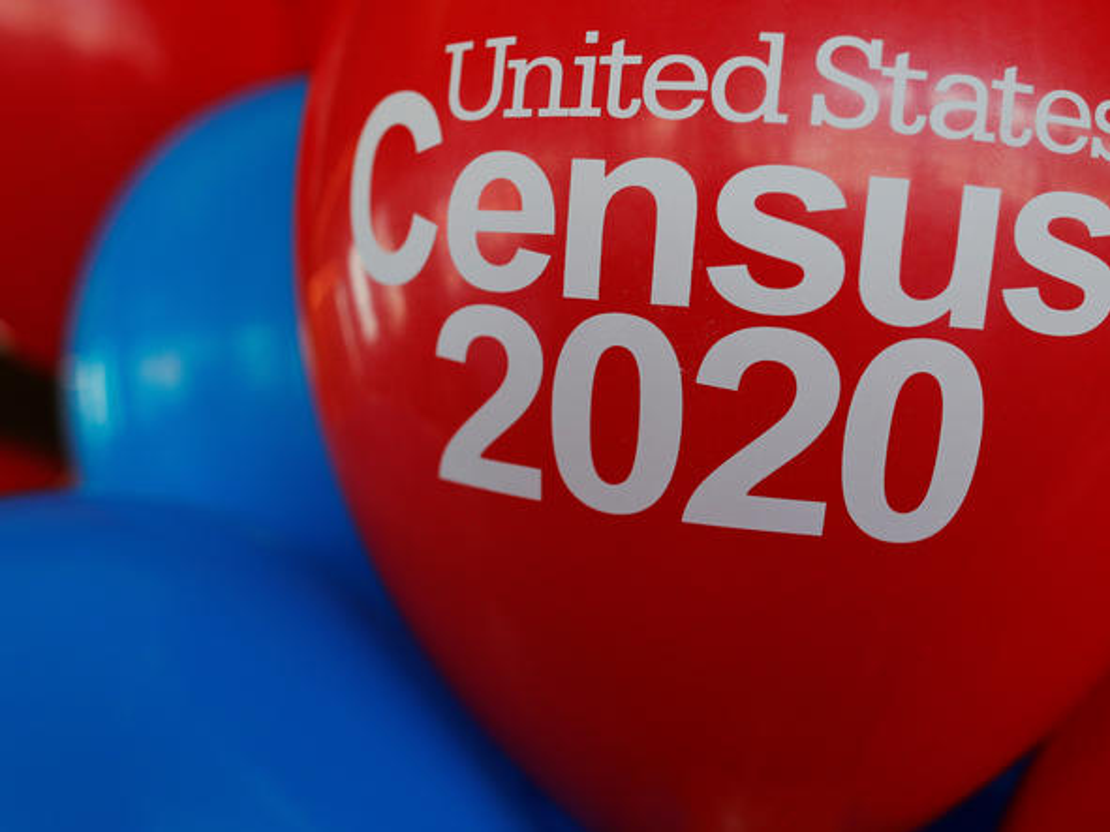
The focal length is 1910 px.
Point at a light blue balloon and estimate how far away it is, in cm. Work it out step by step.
Pixel: (207, 337)
Edges: (200, 119), (215, 509)
Size in pixels = √((215 - 200)² + (509 - 119)²) = 390 px
True size ≈ 13.0 cm
Depth = focal length × true size / size in pixels = 1910 × 13.0 / 390 = 63.7 cm
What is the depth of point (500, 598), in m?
0.512
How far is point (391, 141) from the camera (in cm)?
50.4
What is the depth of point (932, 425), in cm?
47.5
